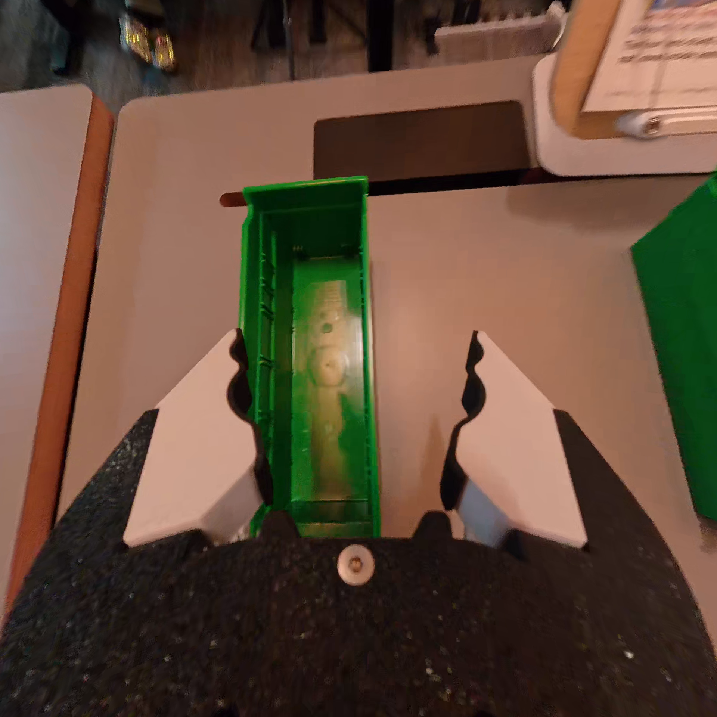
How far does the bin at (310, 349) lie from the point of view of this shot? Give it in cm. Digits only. 32.9
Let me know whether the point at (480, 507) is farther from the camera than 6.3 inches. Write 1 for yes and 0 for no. 0
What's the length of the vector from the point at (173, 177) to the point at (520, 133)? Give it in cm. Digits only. 43.1
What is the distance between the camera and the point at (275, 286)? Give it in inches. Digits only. 11.6
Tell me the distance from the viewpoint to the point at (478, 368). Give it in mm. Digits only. 103
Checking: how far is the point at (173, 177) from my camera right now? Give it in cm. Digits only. 38.6
